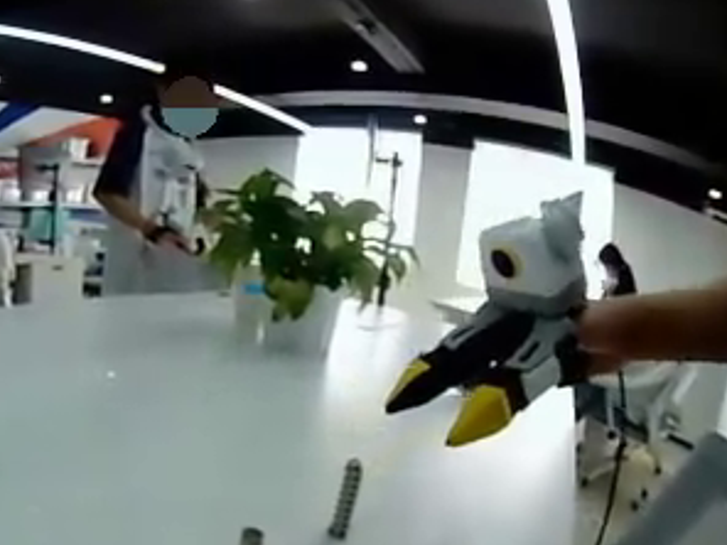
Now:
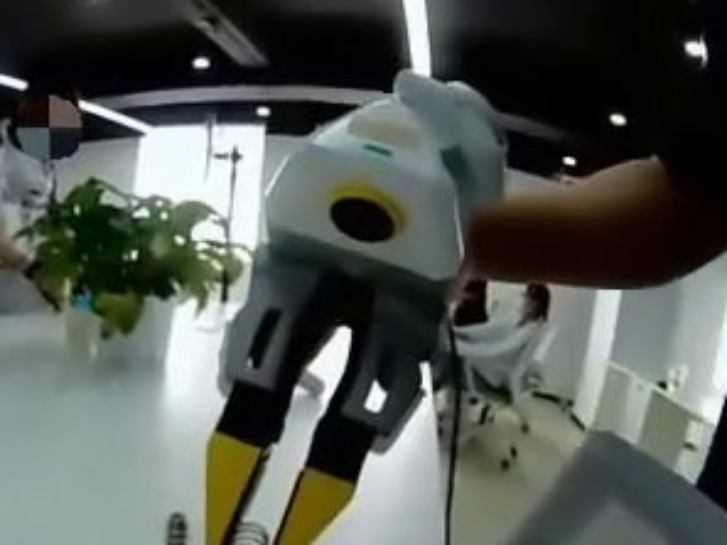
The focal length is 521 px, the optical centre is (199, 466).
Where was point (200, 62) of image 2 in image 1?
[358, 65]
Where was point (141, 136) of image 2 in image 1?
[300, 134]
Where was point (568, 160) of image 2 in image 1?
[713, 193]
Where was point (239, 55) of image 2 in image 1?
[396, 61]
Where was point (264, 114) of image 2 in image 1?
[421, 122]
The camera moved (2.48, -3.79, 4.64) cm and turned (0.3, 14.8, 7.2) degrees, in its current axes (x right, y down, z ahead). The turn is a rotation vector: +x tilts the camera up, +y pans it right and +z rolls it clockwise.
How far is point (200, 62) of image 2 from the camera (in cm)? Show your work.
Match in image 1: (358, 65)
Lens distortion: too large to triangulate
Depth by eye ≈ 385.0 cm
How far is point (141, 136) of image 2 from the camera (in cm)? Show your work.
Match in image 1: (300, 134)
Lens distortion: too large to triangulate
Depth by eye ≈ 509.8 cm
